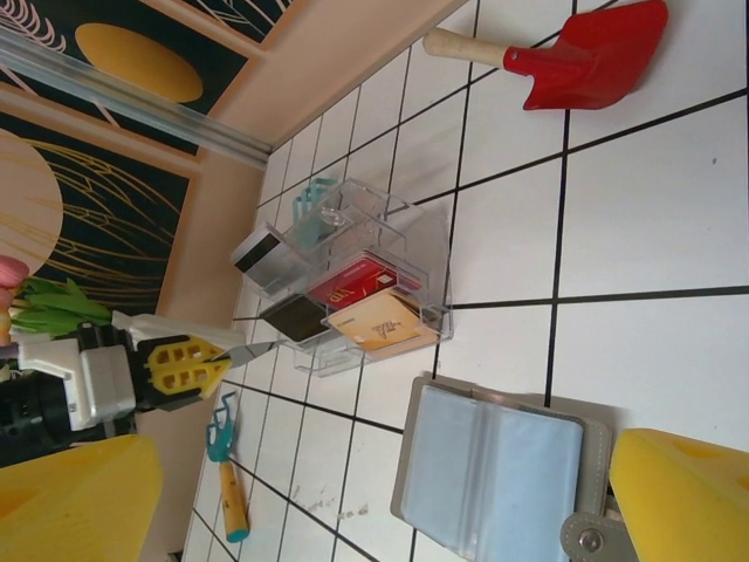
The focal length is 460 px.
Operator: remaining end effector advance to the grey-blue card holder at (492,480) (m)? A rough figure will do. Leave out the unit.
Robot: 0.13
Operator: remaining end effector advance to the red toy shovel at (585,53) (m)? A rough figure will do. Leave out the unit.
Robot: 0.27
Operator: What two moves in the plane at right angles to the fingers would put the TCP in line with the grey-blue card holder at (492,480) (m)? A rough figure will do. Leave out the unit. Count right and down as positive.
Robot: (0.07, 0.16)
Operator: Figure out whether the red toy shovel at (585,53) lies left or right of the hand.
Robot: right
